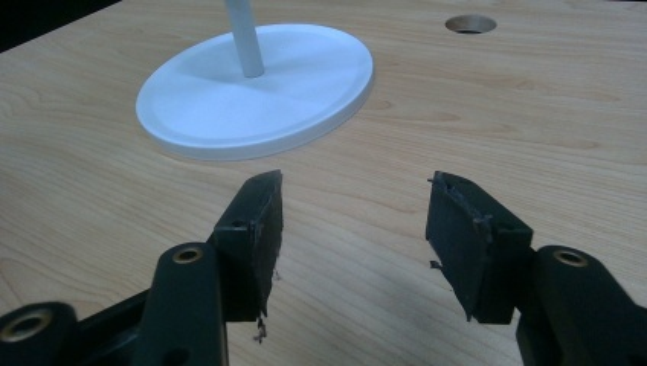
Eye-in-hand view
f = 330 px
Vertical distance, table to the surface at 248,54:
3.0 centimetres.
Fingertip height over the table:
6.4 centimetres.
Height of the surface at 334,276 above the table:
0.0 centimetres.
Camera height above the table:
15.0 centimetres.
